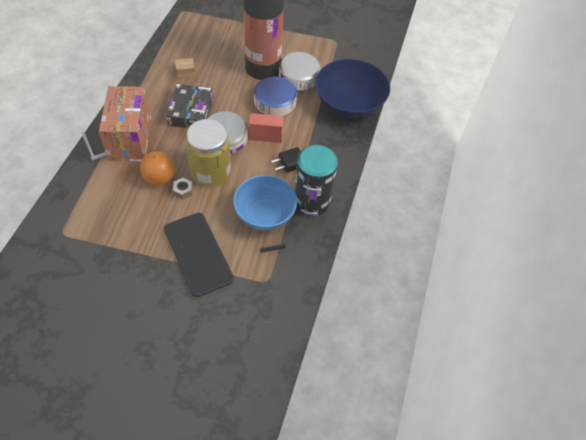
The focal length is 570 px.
Prompt: Not the pixel distance, the real one: how far is the box seen at (266,127) from the nut seen at (180,185)? Give it in centimeters. Leave out the unit.
Response: 19.2

Prompt: What depth does the camera see the bowl seen at (265,202) at? Give it in centimeters. Leave out the unit.
Response: 102.6

Prompt: Can you tell how far the nut seen at (180,185) is from the camera? Give it in centimeters. Leave out the unit.
Response: 103.3

Prompt: Checking: how far is the point at (74,298) from my camera right now? Give it in centimeters. Leave out the unit.
Response: 91.0

Prompt: The point at (172,117) vs the point at (294,299): is the first one nearer the camera? Reply YES or NO.
Response: NO

Prompt: Where along the depth axis is the point at (301,203), counting from the camera? Give it in centimeters. Leave out the unit.
Response: 99.7

Prompt: What is the depth value of the box seen at (266,127)? Give it in centimeters. Leave out the unit.
Response: 107.6

Prompt: Camera distance of the point at (181,367)? Give it in centimeters. Leave out the unit.
Response: 85.8

